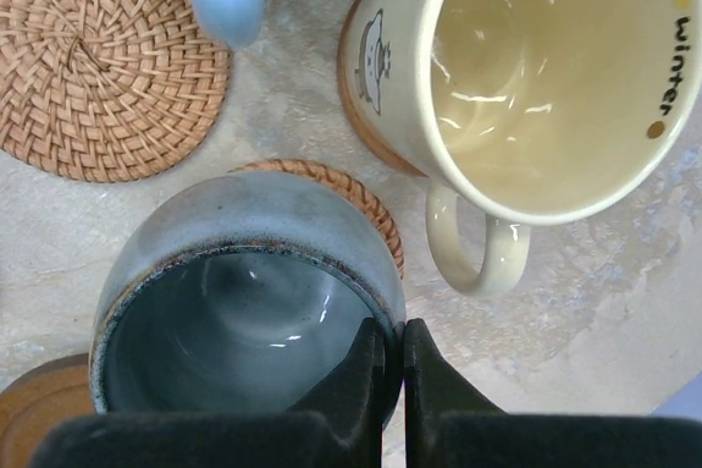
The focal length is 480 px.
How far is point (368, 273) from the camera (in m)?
0.129
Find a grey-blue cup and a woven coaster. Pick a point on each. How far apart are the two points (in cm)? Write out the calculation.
Grey-blue cup: at (237, 297), depth ≈ 18.3 cm
Woven coaster: at (115, 81), depth ≈ 17.3 cm
Offset in the image plane ≈ 8.9 cm
Depth offset = 18.3 - 17.3 = 1.0 cm
Total distance = √(offset in the image plane² + depth offset²) = √(8.9² + 1.0²) = 9.0 cm
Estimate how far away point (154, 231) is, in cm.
12.3
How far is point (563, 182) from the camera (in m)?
0.145
